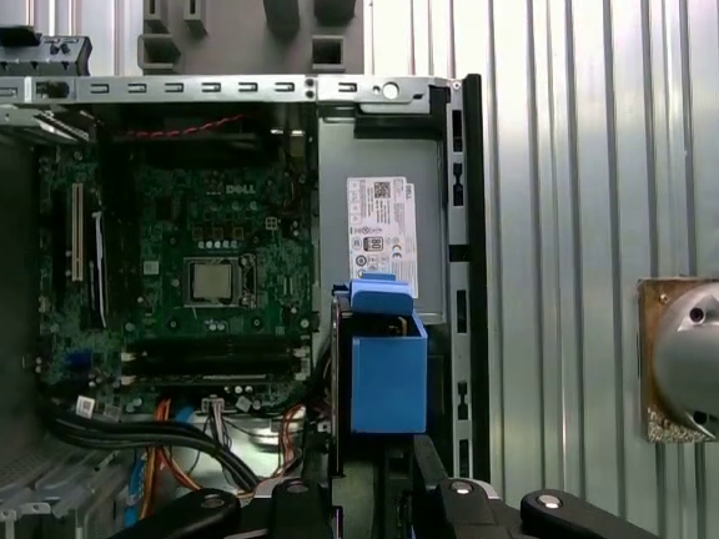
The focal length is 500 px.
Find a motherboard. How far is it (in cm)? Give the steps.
Location: (177, 261)
Opposite edges: (40, 280), (312, 280)
Size in the image = 312 - 40 = 272 px
True size: about 24.2 cm
Depth = focal length * true size / size in the image = 500 * 24.2 / 272 = 44.5 cm
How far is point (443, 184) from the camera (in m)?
0.31
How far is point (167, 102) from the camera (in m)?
0.29
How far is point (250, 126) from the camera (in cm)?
31.4
